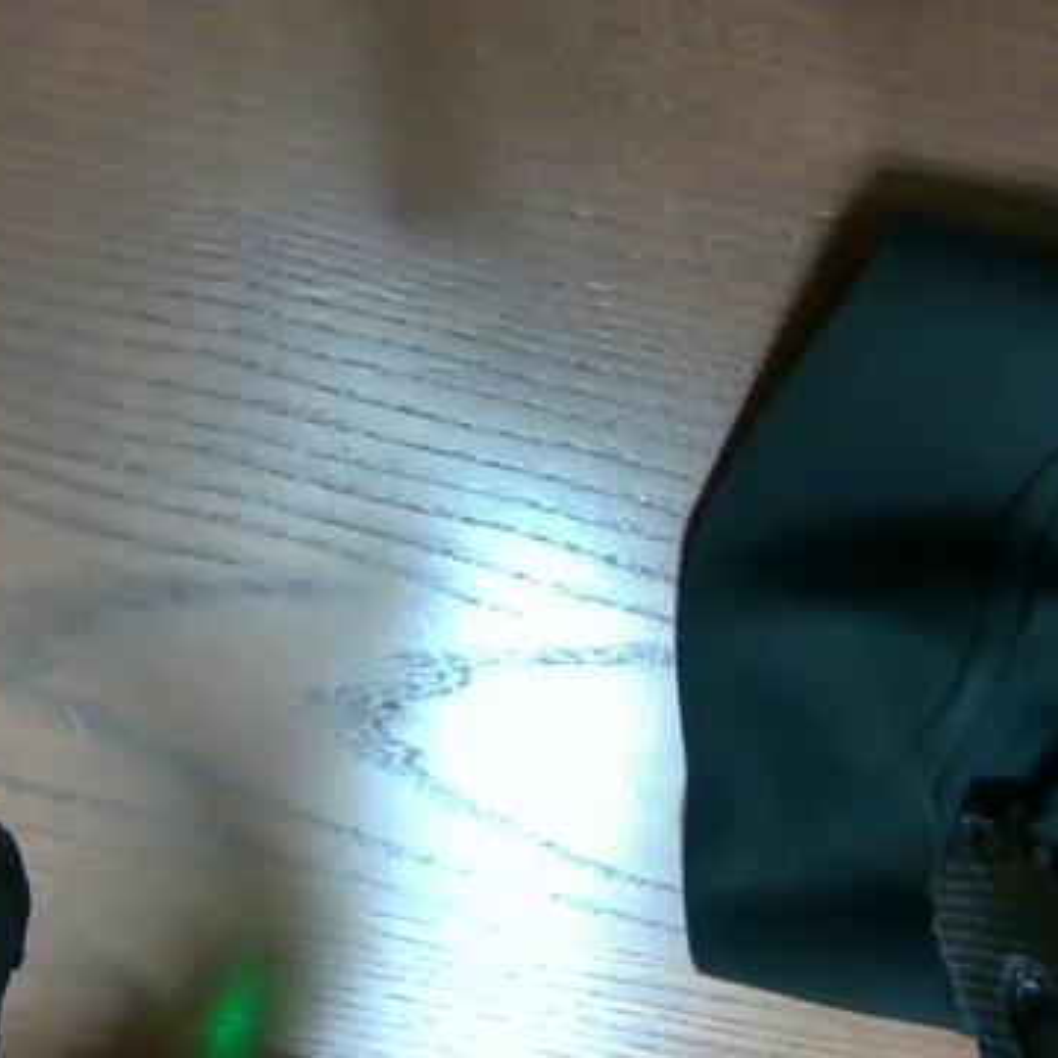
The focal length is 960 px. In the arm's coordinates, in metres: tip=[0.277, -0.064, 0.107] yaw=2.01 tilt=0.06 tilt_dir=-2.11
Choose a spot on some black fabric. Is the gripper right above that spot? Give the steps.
Black fabric: pixel (1053, 542)
Spot straight below the gripper: (495, 468)
Error right in the image ≈ 0.119 m
Error up in the image ≈ -0.013 m
Image right, in the arm's axes = (cos(yaw), sin(yaw)) = (cos(2.01), sin(2.01)) = (-0.425, 0.905)
Image up, in the arm's axes = (-sin(yaw), cos(yaw)) = (-0.905, -0.425)
Move = error right · image right + error up · image up = 0.119 · (-0.425, 0.905) + (-0.013) · (-0.905, -0.425) = (-0.039, 0.113) m
New position = tip + move = (0.277, -0.064) + (-0.039, 0.113) = (0.238, 0.049) m
Distance to move = √((-0.039)² + 0.113²) = 0.120 m
Lined up (within 0.02 m)? 0.120 ≥ 0.02, so no
